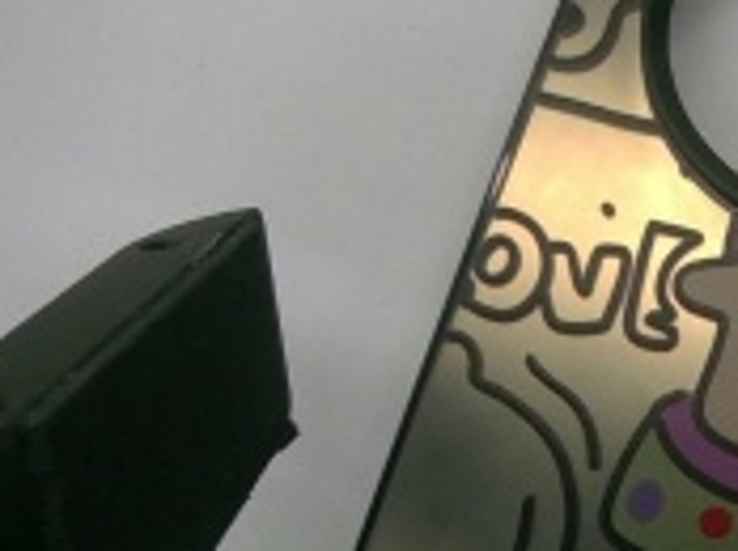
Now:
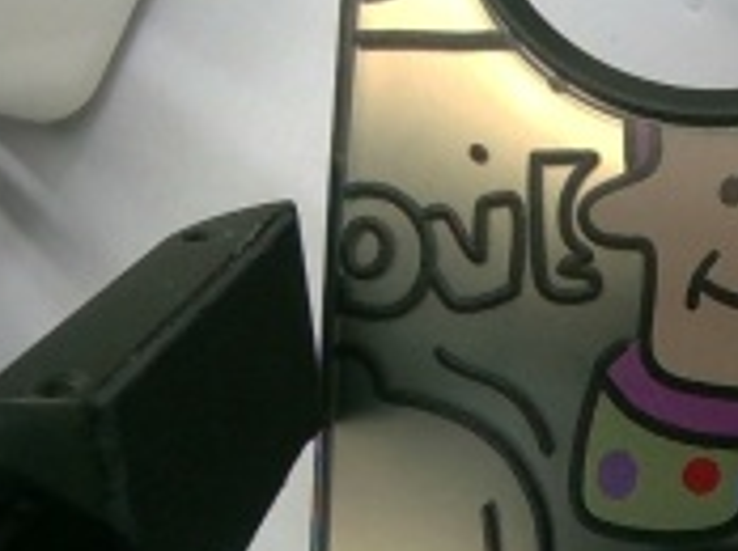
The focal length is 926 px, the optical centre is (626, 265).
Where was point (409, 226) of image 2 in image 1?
moved
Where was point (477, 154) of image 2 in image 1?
moved
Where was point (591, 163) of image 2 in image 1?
moved
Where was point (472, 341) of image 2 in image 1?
moved
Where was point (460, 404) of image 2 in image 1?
moved
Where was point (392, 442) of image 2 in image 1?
moved
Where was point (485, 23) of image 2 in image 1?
moved
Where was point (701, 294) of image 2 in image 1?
moved
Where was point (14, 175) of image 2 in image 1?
out of view
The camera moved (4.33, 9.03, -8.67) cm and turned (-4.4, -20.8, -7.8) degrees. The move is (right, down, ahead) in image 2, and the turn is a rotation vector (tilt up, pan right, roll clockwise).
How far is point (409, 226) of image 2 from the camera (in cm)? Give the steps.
Same point in image 1: it moved, so can't triangulate
Estimated depth ≈ 8.9 cm
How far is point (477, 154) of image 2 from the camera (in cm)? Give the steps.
Same point in image 1: it moved, so can't triangulate
Estimated depth ≈ 8.9 cm
